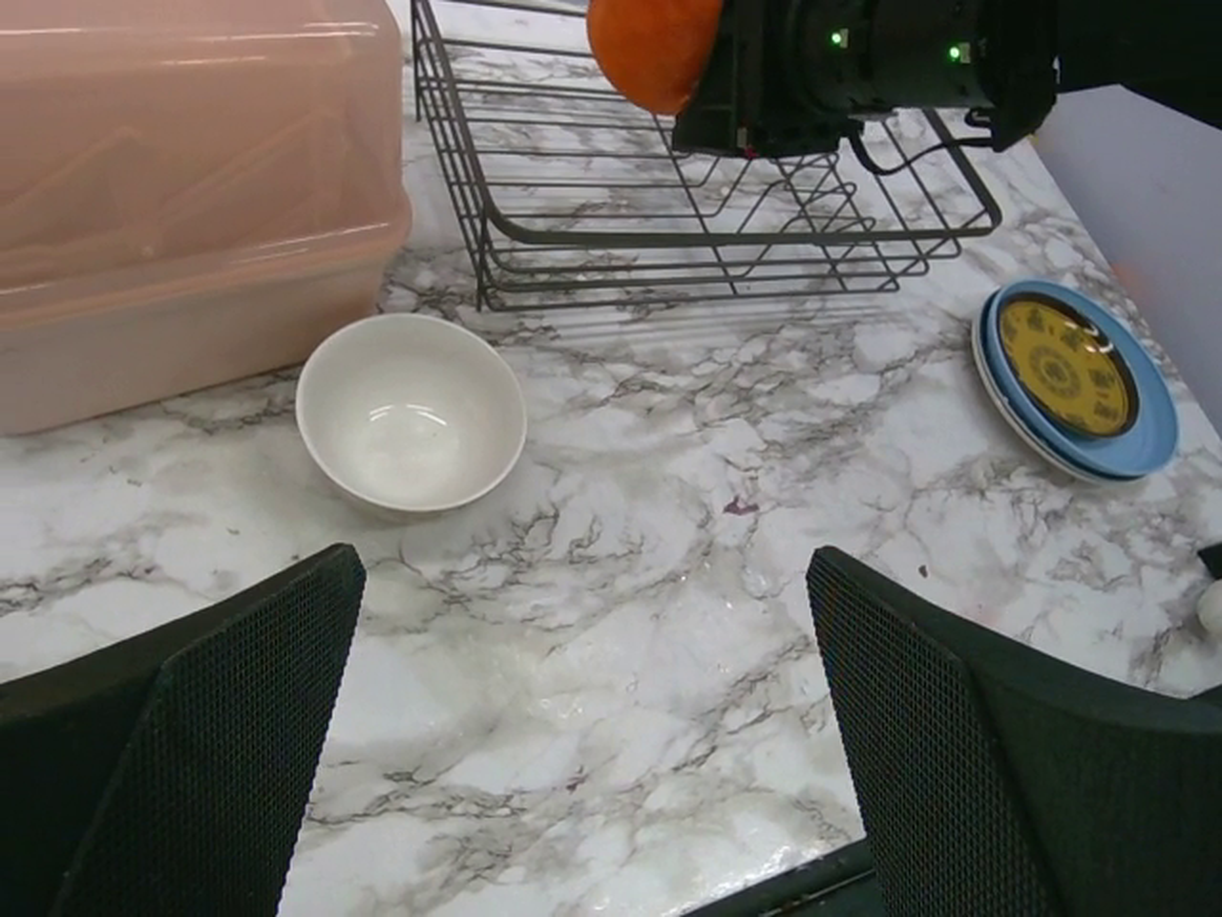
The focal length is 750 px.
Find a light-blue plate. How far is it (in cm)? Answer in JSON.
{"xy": [1131, 457], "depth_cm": 61.6}
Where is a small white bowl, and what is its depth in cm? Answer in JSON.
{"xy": [409, 405], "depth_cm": 43.6}
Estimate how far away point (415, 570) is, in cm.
40.4
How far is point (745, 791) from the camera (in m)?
0.413
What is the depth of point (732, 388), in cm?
54.2
